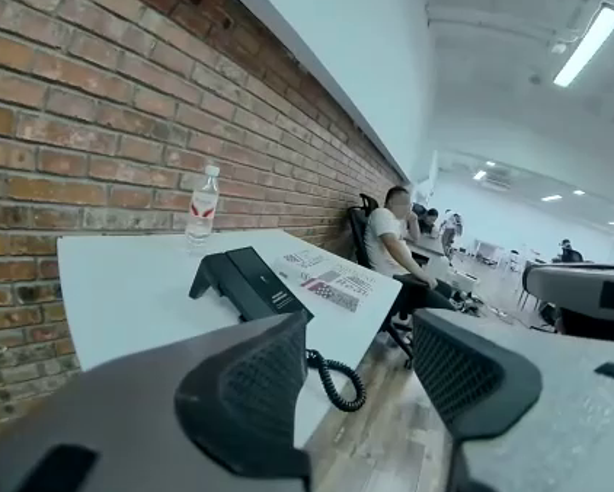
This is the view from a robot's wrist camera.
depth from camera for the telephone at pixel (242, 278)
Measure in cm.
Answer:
roughly 38.7 cm
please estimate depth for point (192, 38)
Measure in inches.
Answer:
roughly 16.3 in
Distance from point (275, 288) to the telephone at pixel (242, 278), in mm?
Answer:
roughly 66 mm
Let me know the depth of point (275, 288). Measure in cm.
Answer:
roughly 42.0 cm
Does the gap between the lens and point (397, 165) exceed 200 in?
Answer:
nope
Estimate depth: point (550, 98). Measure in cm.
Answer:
roughly 139.4 cm
